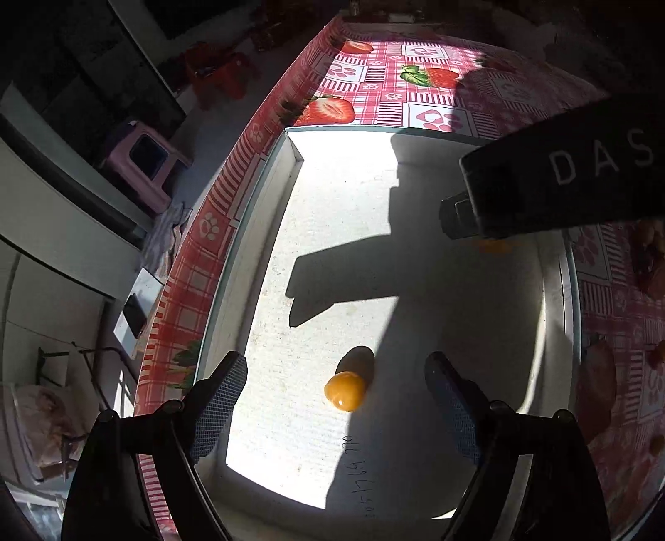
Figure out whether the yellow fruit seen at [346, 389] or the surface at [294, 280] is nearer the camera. the yellow fruit seen at [346, 389]
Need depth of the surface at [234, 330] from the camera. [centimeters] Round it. 15 cm
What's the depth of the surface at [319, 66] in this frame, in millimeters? 251 mm
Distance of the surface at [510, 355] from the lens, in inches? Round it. 5 in
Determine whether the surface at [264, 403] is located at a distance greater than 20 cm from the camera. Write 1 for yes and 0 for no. 0
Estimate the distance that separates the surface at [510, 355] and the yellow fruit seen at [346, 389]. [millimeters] 100 mm
